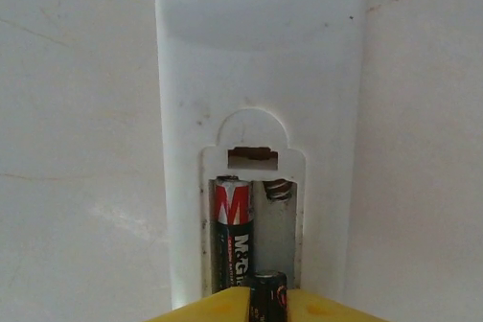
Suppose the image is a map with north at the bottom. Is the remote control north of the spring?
no
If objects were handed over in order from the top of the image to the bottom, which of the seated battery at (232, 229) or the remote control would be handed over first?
the remote control
